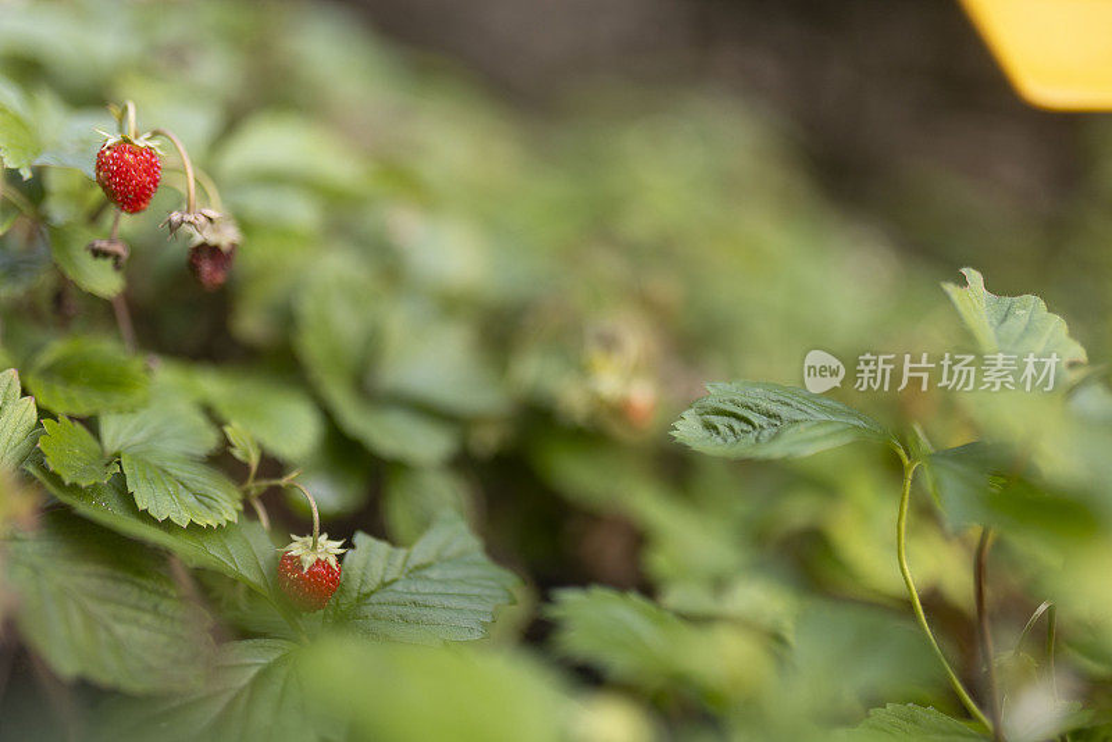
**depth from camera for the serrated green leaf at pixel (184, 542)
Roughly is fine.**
approximately 168mm

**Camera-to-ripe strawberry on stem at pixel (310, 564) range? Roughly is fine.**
approximately 175mm

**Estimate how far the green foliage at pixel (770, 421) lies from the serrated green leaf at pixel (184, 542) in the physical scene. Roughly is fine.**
approximately 105mm

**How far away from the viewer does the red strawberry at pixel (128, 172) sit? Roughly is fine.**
approximately 183mm

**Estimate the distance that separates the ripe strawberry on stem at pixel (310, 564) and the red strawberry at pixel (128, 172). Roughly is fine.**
approximately 81mm

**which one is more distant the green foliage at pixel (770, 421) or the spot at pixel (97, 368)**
the spot at pixel (97, 368)

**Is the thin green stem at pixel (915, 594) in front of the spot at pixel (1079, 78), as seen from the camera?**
yes

